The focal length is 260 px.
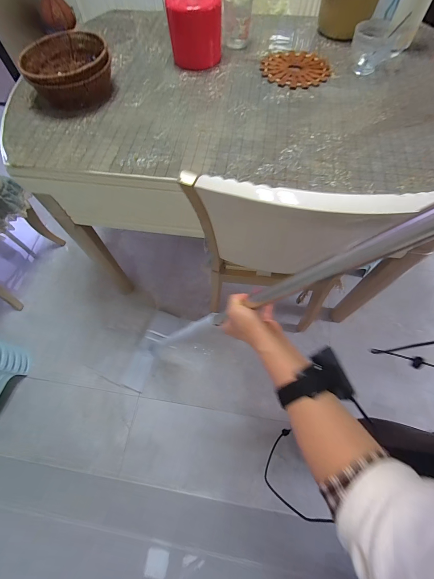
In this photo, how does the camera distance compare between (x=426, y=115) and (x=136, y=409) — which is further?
(x=136, y=409)

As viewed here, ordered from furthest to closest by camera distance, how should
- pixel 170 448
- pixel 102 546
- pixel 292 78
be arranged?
pixel 170 448 → pixel 292 78 → pixel 102 546

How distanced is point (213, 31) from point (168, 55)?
17.5 centimetres

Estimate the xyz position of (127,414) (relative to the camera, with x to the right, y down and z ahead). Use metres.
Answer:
(-0.376, 0.521, 1.087)

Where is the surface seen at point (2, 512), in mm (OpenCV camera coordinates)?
(-511, 530, 619)

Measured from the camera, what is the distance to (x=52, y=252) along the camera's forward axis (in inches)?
58.48

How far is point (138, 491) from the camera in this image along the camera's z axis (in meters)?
0.939

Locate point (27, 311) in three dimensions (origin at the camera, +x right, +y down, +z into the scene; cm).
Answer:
(-99.4, 11.6, 136.1)

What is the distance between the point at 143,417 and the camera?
1077mm

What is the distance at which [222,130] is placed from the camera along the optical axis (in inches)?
25.20

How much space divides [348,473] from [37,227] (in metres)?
1.544

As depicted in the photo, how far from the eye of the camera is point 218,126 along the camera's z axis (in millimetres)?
649

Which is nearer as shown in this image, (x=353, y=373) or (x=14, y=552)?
(x=14, y=552)

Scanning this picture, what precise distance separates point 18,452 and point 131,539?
31.56 inches

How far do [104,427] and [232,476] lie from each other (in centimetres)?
54.6

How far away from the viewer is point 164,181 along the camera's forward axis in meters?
0.580

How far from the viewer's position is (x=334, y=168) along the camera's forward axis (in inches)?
22.52

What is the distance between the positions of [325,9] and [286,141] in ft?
1.815

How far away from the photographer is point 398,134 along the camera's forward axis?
2.023 ft

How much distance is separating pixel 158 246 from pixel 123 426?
0.850 meters

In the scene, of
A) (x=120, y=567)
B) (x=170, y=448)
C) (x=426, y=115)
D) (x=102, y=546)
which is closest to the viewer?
(x=120, y=567)

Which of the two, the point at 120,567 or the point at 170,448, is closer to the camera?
the point at 120,567

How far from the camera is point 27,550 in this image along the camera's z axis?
0.480 m
